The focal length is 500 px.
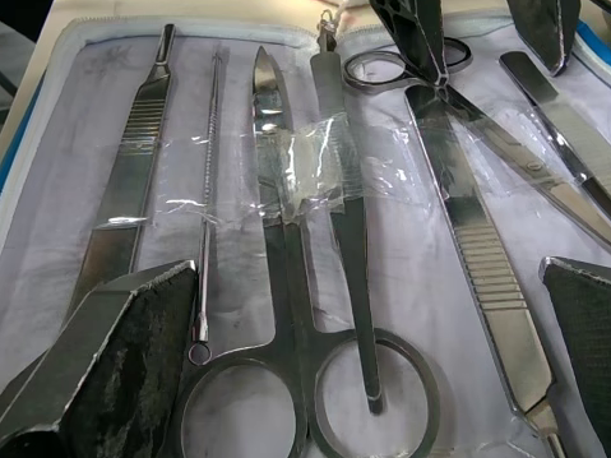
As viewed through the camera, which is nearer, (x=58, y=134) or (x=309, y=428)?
(x=309, y=428)

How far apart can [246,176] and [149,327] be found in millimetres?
54

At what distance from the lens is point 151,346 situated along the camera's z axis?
7.8 cm

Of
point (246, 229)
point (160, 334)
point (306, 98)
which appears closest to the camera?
point (160, 334)

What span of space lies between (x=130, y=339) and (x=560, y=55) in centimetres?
13.4

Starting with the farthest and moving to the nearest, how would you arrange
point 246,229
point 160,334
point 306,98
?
point 306,98, point 246,229, point 160,334

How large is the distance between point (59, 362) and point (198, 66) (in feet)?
0.40

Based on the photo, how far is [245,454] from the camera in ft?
0.26

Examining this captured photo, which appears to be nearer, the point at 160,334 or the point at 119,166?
the point at 160,334

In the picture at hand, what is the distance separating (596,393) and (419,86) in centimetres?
9.4

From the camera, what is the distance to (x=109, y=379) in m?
0.06

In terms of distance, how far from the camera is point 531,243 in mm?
106

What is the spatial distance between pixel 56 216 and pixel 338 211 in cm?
6.3

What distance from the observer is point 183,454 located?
79mm

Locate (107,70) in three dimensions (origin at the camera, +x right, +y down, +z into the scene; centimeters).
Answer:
(-6.2, -4.9, 16.0)

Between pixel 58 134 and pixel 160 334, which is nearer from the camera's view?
pixel 160 334

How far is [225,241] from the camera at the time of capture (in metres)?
0.11

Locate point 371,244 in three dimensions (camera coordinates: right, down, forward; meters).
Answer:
(0.014, 0.003, 0.106)

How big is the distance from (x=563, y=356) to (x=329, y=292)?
4.5cm

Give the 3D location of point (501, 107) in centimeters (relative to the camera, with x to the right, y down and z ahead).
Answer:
(5.4, -3.3, 13.8)

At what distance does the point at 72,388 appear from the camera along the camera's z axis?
5.7cm

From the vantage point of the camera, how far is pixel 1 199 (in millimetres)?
121

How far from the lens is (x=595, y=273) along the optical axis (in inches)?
3.40
